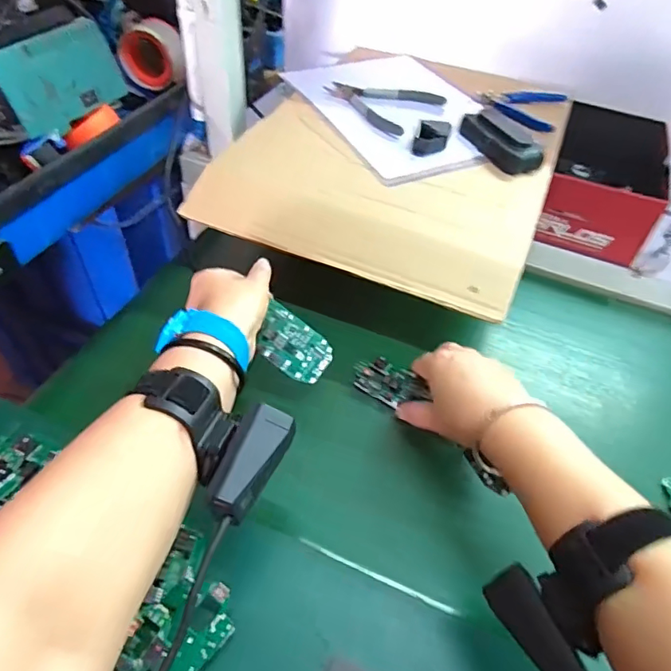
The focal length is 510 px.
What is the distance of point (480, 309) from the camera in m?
0.454

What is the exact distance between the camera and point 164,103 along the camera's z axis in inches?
25.18

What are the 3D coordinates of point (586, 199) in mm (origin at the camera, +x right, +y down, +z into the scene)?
(298, -161, 602)

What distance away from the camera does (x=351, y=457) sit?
1.412ft

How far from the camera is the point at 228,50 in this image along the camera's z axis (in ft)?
1.924

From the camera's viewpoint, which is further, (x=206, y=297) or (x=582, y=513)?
(x=206, y=297)

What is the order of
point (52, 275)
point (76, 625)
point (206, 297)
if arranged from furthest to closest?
point (52, 275) > point (206, 297) > point (76, 625)

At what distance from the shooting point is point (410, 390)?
47.3 cm

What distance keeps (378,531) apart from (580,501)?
0.574 feet

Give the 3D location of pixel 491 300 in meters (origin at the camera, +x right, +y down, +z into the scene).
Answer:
(0.139, -0.031, 0.451)

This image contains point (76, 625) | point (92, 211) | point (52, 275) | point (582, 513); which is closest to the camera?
point (76, 625)

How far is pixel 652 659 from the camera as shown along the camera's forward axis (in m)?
0.218

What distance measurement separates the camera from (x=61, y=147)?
1.776 ft

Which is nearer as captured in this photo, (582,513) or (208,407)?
(582,513)

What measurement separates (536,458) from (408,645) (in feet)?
0.526

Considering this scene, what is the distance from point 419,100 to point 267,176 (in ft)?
0.812

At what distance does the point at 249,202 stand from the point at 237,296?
0.149 meters

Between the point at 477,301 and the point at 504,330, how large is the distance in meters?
0.092

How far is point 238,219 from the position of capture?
0.494 m

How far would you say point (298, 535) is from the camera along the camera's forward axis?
39.0 cm

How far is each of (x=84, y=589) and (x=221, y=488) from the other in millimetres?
86

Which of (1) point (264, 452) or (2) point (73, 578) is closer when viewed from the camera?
(2) point (73, 578)

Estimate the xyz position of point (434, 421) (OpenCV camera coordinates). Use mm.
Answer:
(78, 67, 395)
